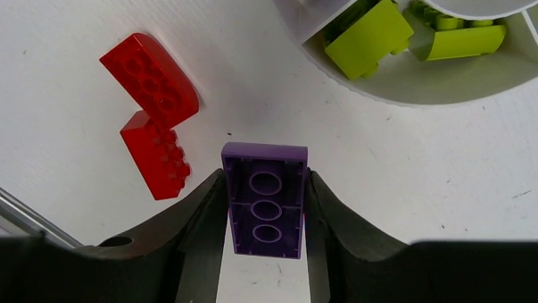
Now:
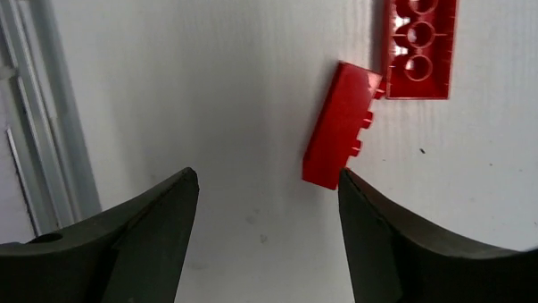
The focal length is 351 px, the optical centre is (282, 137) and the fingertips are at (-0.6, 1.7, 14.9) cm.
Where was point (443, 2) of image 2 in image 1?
[145, 60]
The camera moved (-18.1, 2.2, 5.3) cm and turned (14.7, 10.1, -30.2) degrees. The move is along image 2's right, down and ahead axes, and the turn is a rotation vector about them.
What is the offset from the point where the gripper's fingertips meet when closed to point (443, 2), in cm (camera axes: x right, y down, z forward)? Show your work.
In image 1: (145, 60)
Lens distortion: small
Corrected for the turn = (145, 60) rotated by (-14.7, -10.1, 30.2) degrees = (117, 69)
Shift in x = 117 - 443 = -326 px
Pixels from centre = 117 - 282 = -165 px
Depth = (focal length · move right - pixels from centre · move ahead) / shift = (351 · (-18.1) - (-165) · 5.3) / (-326) = (-6353.1 - (-874.5)) / (-326) = -5478.6 / (-326) = 16.8 cm
Right of the camera ≈ 7.8 cm
Down from the camera ≈ -6.6 cm
Offset = (right, down, depth) - fingertips = (7.8, -6.6, 16.8) - (-0.6, 1.7, 14.9) = (8.4, -8.3, 1.9) cm
Would closing now pinch that exact spot? no
